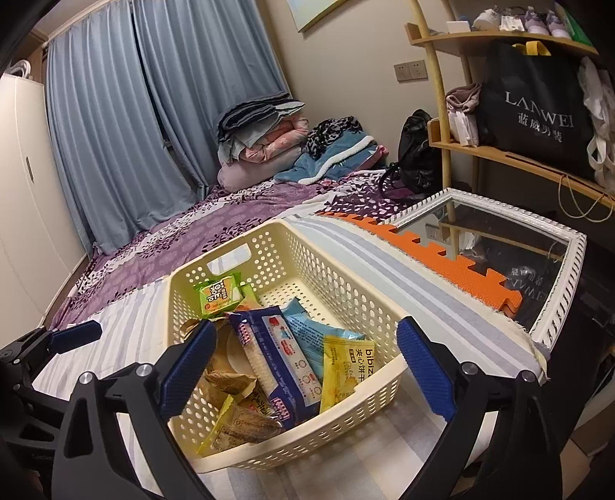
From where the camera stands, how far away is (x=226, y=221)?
40.72 inches

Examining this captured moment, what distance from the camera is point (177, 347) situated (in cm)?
8.2

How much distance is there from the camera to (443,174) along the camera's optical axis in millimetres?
586

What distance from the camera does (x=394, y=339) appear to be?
0.175 metres

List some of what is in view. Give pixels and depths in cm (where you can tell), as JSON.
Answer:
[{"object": "framed mirror", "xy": [568, 239]}, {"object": "bibizan packet", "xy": [346, 369], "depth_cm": 17.4}, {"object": "shelf", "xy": [515, 157]}, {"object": "long biscuit pack", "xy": [277, 362], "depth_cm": 17.3}]

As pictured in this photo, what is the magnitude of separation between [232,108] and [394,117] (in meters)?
0.885

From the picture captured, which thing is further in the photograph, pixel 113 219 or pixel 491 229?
pixel 113 219

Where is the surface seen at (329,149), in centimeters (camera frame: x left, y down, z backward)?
(-12.2, -55.6, -117.8)

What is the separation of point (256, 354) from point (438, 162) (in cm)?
80.7

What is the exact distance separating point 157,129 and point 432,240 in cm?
161.0

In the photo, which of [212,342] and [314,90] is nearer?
[212,342]

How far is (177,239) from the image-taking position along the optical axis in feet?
3.416

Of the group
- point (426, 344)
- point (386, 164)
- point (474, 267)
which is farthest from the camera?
point (386, 164)

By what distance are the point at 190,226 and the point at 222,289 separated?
0.995 meters

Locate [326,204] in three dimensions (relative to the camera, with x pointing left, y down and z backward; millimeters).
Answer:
(-75, -185, -882)

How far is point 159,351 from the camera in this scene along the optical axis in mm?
325

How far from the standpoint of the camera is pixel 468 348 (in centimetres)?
19.5

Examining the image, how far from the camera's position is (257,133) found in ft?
4.031
